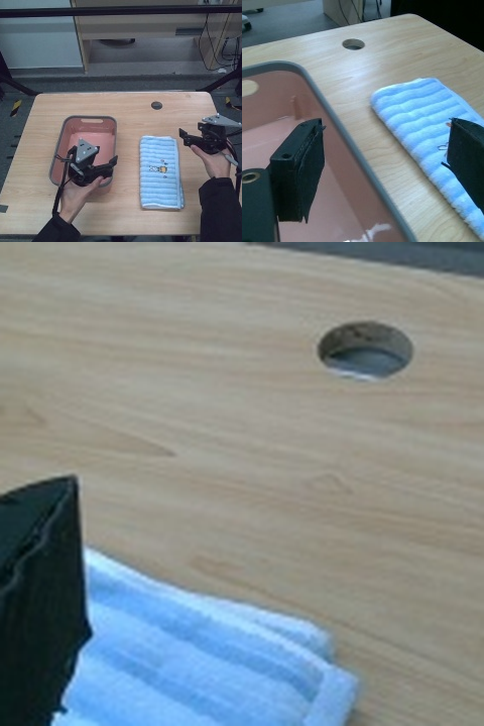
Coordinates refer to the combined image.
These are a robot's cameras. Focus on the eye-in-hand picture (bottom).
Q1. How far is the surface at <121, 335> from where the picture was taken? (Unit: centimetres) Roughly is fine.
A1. 41

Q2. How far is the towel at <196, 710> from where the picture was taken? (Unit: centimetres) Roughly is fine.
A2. 24

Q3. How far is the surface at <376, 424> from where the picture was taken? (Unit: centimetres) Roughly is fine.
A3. 35

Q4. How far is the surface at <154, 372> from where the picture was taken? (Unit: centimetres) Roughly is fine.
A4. 39

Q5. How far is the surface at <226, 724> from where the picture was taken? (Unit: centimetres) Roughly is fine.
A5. 23

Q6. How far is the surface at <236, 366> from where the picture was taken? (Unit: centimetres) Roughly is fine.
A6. 39

